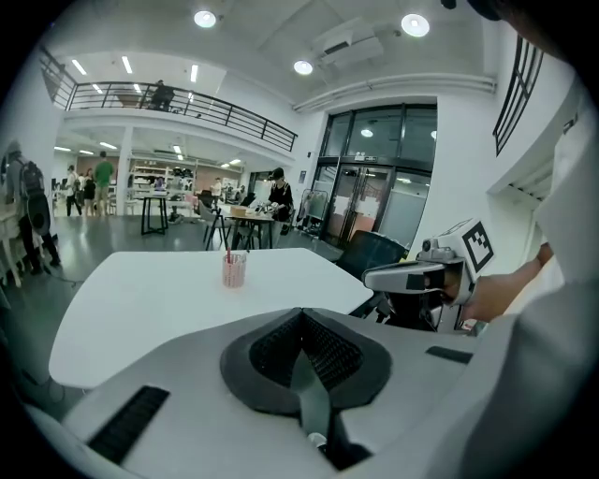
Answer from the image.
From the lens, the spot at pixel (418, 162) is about 8.3 ft away.
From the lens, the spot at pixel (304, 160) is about 15.8 ft away.
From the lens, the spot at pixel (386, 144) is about 10.2 ft away.
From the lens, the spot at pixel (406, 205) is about 9.4 ft away.
